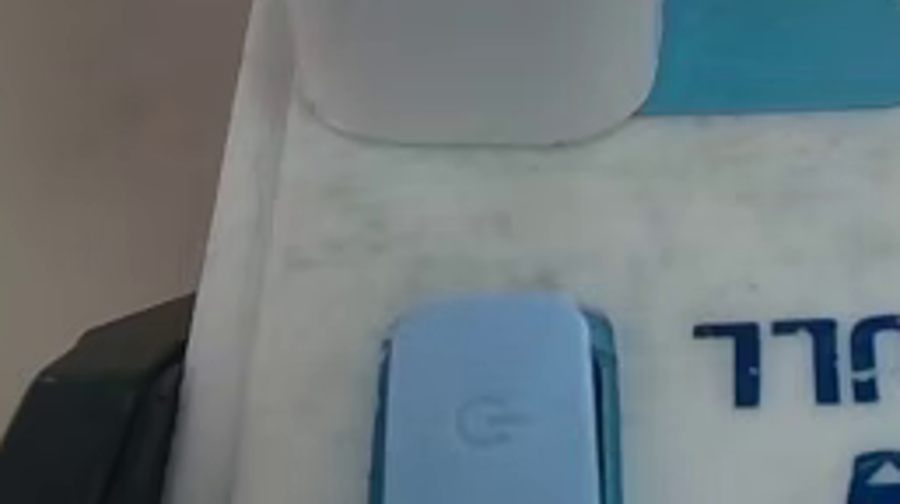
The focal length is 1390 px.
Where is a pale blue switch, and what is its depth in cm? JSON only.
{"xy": [499, 470], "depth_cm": 7.0}
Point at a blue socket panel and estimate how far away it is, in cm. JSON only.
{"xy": [789, 5], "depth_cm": 9.4}
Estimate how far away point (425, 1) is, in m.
0.079
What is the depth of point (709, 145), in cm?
8.7
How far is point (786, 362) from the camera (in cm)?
7.7
